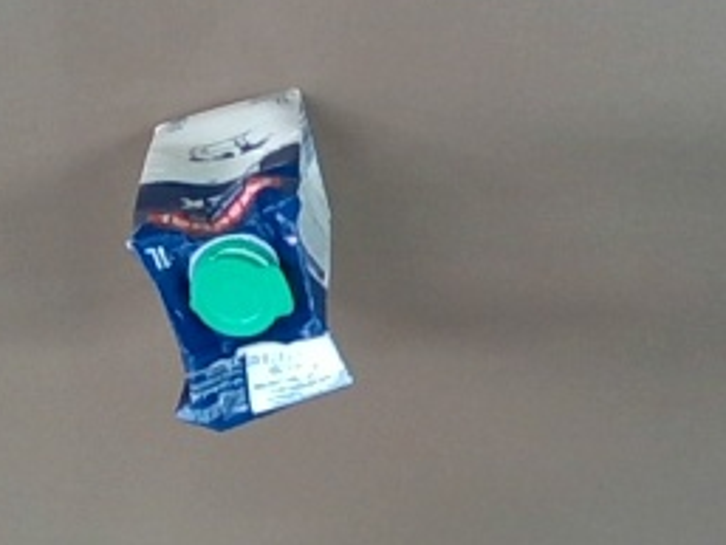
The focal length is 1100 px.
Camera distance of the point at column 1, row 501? The depth is 60.2 centimeters.
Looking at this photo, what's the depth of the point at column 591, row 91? Approximately 55.3 centimeters.
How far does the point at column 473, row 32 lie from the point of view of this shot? Looks like 53.7 centimeters.
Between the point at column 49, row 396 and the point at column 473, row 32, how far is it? approx 29.3 centimeters
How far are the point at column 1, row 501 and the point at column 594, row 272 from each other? Close to 34.8 centimeters.
